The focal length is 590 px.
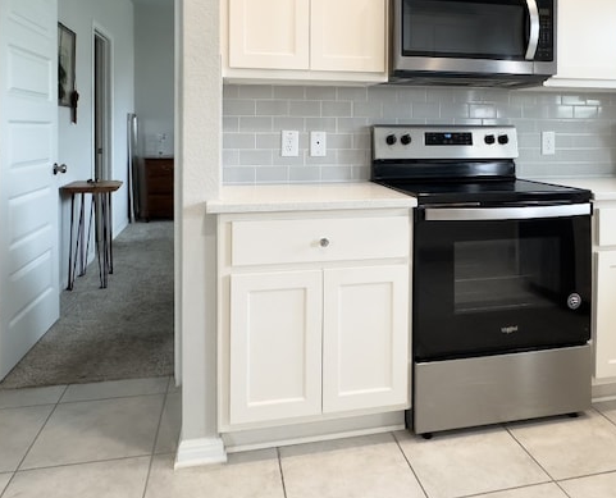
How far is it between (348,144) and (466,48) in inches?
25.3

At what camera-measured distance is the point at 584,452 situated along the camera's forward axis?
203 centimetres

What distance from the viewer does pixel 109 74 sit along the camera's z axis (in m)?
6.50

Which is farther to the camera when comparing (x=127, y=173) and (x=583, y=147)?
(x=127, y=173)

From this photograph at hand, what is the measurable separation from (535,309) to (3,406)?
217cm

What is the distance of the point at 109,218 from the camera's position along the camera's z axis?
17.3 feet

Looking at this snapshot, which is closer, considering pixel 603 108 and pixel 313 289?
pixel 313 289

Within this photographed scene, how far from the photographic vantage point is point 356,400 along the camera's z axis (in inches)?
82.5

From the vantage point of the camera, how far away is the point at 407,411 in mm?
2204

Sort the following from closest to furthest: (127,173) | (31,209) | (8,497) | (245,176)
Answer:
(8,497) < (245,176) < (31,209) < (127,173)

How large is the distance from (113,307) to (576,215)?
2.91 metres

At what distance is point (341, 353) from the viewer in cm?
206

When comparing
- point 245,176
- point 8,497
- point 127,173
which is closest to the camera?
point 8,497

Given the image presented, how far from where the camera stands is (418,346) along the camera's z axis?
2.10 metres

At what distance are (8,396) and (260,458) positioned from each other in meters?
1.24

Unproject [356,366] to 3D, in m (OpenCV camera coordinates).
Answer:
(0.17, 0.42, 2.08)

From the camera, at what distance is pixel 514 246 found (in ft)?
7.03

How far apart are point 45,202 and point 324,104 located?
1.68m

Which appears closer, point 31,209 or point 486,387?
point 486,387

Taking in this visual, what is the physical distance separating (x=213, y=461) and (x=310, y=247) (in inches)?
31.3

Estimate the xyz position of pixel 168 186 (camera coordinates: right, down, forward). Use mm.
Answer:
(-1808, -821, 7708)

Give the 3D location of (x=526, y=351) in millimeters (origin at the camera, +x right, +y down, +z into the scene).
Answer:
(829, 387, 2188)

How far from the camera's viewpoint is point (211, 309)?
2.00 m
